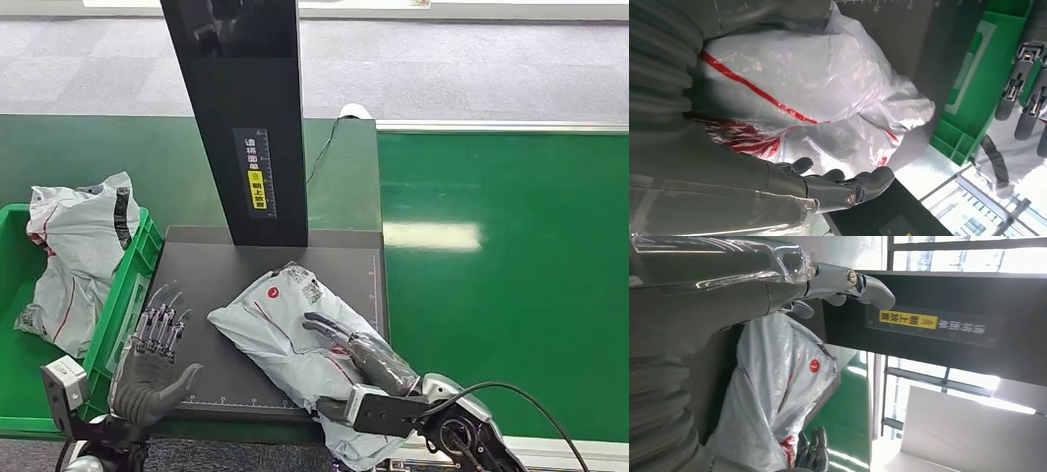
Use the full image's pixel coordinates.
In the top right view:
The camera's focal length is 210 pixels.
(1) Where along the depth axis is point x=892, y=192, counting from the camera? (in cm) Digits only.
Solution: 33.1
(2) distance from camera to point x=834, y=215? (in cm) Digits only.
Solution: 31.0
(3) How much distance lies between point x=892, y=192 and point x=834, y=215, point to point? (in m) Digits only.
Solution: 0.097
